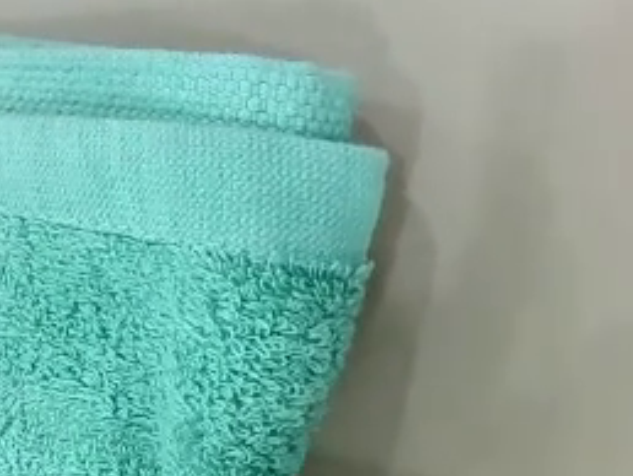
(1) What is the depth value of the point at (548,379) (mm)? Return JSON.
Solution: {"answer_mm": 149}
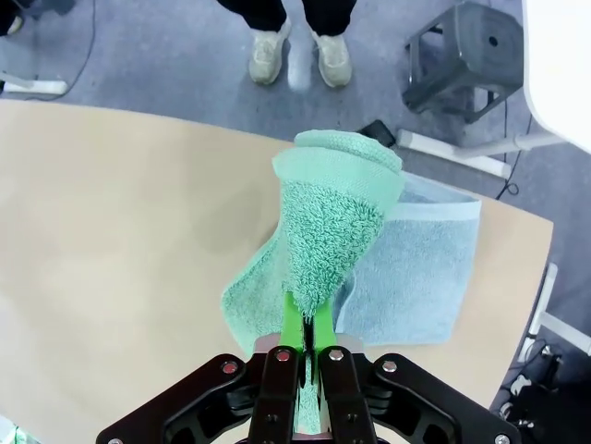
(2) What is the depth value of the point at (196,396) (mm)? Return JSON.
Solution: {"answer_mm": 88}
